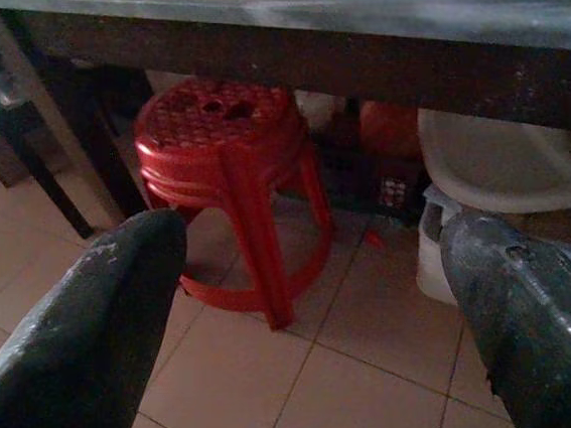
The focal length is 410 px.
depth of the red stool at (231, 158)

614 mm

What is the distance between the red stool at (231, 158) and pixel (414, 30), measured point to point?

377 mm

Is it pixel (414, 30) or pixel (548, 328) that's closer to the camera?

Pixel (548, 328)

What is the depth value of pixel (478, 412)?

743 mm

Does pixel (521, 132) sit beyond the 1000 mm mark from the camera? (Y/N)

N

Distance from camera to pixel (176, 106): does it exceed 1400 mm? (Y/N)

N

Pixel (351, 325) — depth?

882 mm

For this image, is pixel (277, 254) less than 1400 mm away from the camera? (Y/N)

Y

